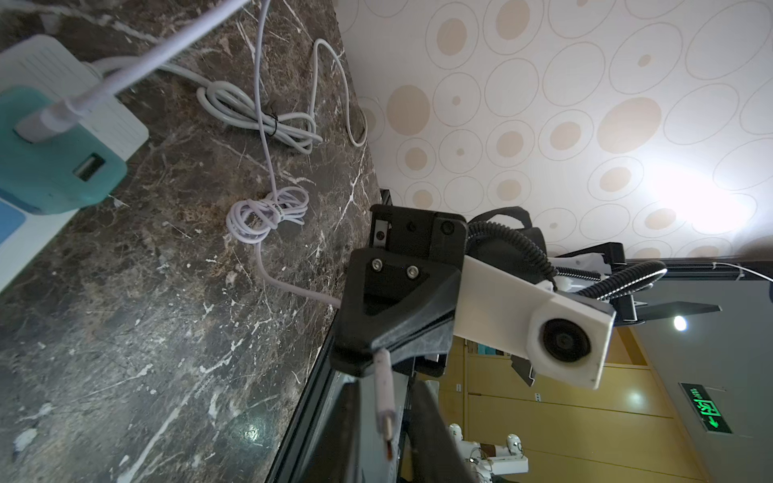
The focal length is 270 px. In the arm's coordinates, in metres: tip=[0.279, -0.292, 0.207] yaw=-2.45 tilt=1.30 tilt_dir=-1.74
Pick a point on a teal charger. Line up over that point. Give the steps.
Teal charger: pixel (73, 166)
Going straight down, the gripper lands at: (71, 358)
Offset right in the image: about -0.044 m
Offset up in the image: about 0.082 m
Image right, in the arm's axes = (cos(yaw), sin(yaw)) = (cos(-2.45), sin(-2.45)) = (-0.770, -0.638)
Image up, in the arm's axes = (-sin(yaw), cos(yaw)) = (0.638, -0.770)
Move = offset right * image right + offset up * image up = -0.044 * (-0.770, -0.638) + 0.082 * (0.638, -0.770) = (0.086, -0.035) m
New position = tip + move = (0.279, -0.292) + (0.086, -0.035) = (0.365, -0.327) m
Distance to move = sqrt(0.086^2 + (-0.035)^2) = 0.093 m
Lined up to begin with (within 0.02 m)? 0.093 >= 0.02, so no
